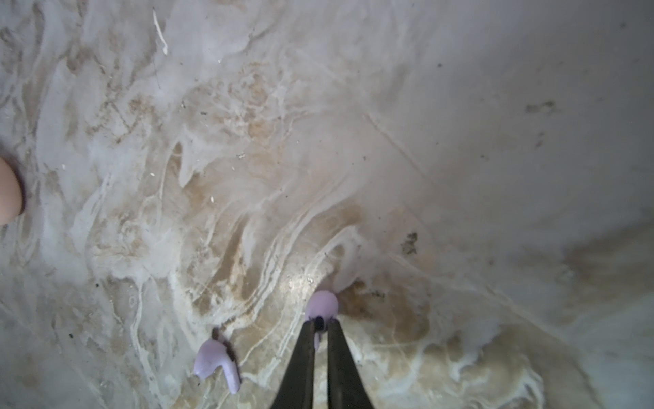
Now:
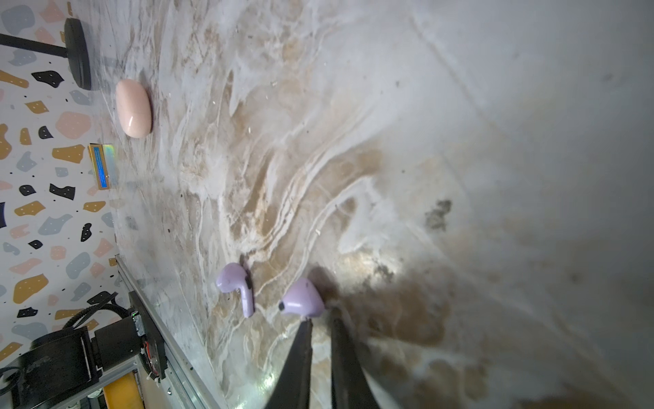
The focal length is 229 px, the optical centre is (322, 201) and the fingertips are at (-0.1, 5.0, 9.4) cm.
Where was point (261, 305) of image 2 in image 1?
[249, 372]
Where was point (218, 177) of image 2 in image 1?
[167, 252]
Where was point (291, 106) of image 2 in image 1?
[265, 175]
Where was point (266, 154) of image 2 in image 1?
[238, 220]
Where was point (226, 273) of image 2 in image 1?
[204, 354]
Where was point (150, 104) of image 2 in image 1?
[18, 178]
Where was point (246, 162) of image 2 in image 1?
[211, 231]
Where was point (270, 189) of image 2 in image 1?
[248, 252]
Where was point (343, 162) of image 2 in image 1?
[327, 217]
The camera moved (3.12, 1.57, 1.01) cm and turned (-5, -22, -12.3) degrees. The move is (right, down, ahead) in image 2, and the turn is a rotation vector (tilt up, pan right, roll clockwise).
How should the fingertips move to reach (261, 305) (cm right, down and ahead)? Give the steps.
In image 1: (249, 372)
Lens distortion: small
With the camera's turn undone = (249, 372) rotated by (5, 22, 12.3) degrees = (312, 325)
Parallax in x = 312 − 261 = 51 px
Pixels from centre = 312 − 322 = -10 px
Depth = (focal length × move right − pixels from centre × move ahead) ÷ parallax = (229 × 3.12 − (-10) × 1.01) ÷ 51 = (714.48 − (-10.1)) ÷ 51 = 724.58 ÷ 51 = 14.2 cm
Right of the camera ≈ -3.8 cm
Down from the camera ≈ 6.0 cm
Offset = (right, down, depth) − fingertips = (-3.8, 6.0, 14.2) − (-0.1, 5.0, 9.4) = (-3.7, 1.0, 4.8) cm
Is that point where the fingertips would close? no
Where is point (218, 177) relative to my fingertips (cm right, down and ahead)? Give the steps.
In image 1: (167, 252)
Lens distortion: small
With the camera's turn undone = (167, 252) rotated by (5, 22, 12.3) degrees = (269, 205)
Parallax in x = 269 − 218 = 51 px
Pixels from centre = 269 − 322 = -53 px
Depth = (focal length × move right − pixels from centre × move ahead) ÷ parallax = (229 × 3.12 − (-53) × 1.01) ÷ 51 = (714.48 − (-53.53)) ÷ 51 = 768.01 ÷ 51 = 15.1 cm
Right of the camera = (x − centre x) × depth ÷ focal length = (218 − 322) × 15.1 ÷ 229 = -6.9 cm
Down from the camera = (y − centre y) × depth ÷ focal length = (177 − 201) × 15.1 ÷ 229 = -1.6 cm
Offset = (right, down, depth) − fingertips = (-6.9, -1.6, 15.1) − (-0.1, 5.0, 9.4) = (-6.8, -6.6, 5.7) cm
Is that point where the fingertips would close? no
